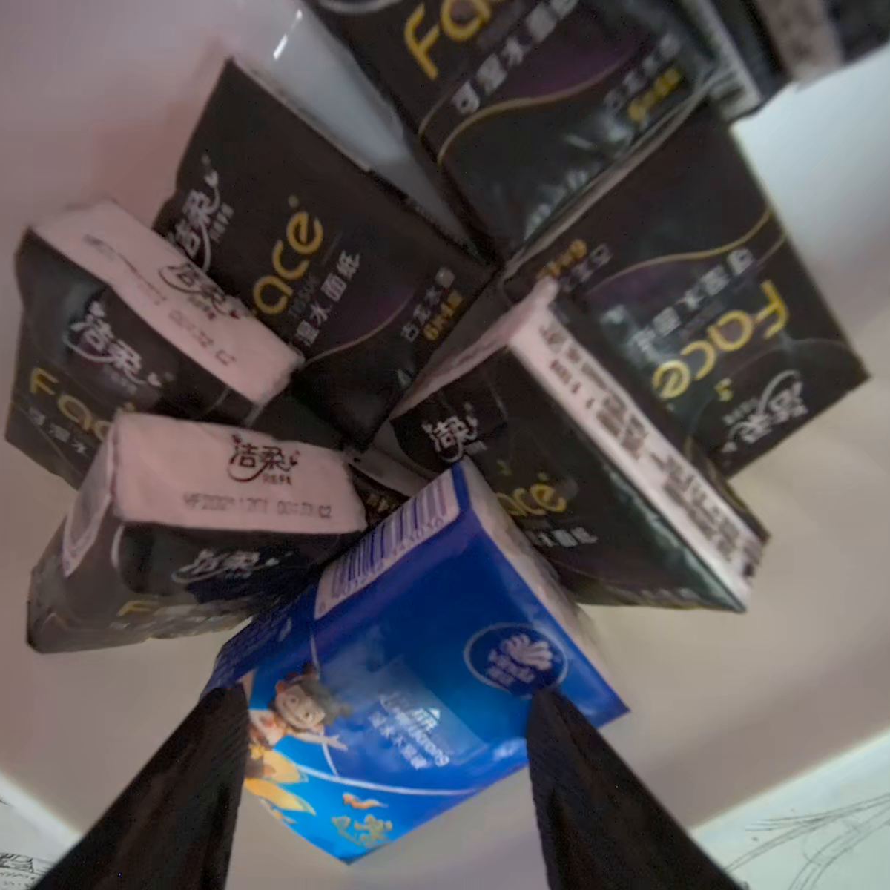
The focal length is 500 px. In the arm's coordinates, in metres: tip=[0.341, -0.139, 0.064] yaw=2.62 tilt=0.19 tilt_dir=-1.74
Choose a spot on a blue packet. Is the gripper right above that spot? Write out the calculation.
Blue packet: at (391, 675)
Where the gripper would land: (390, 719)
Error right in the image ≈ 0.000 m
Error up in the image ≈ 0.010 m
Image right, in the arm's axes = (cos(yaw), sin(yaw)) = (cos(2.62), sin(2.62)) = (-0.867, 0.498)
Image up, in the arm's axes = (-sin(yaw), cos(yaw)) = (-0.498, -0.867)
Move = error right × image right + error up × image up = 0.000 × (-0.867, 0.498) + 0.010 × (-0.498, -0.867) = (-0.005, -0.009) m
Goal = tip + move = (0.341, -0.139) + (-0.005, -0.009) = (0.336, -0.148) m
Length of the move = √((-0.005)² + (-0.009)²) = 0.010 m
Lined up (within 0.02 m)? 0.010 < 0.02, so yes
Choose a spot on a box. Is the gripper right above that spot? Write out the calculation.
Box: at (302, 233)
Where the gripper would land: (390, 719)
Error right in the image ≈ -0.019 m
Error up in the image ≈ 0.083 m
Image right, in the arm's axes = (cos(yaw), sin(yaw)) = (cos(2.62), sin(2.62)) = (-0.867, 0.498)
Image up, in the arm's axes = (-sin(yaw), cos(yaw)) = (-0.498, -0.867)
Move = error right × image right + error up × image up = -0.019 × (-0.867, 0.498) + 0.083 × (-0.498, -0.867) = (-0.025, -0.081) m
Goal = tip + move = (0.341, -0.139) + (-0.025, -0.081) = (0.316, -0.220) m
Length of the move = √((-0.025)² + (-0.081)²) = 0.085 m
Lined up (within 0.02 m)? 0.085 ≥ 0.02, so no
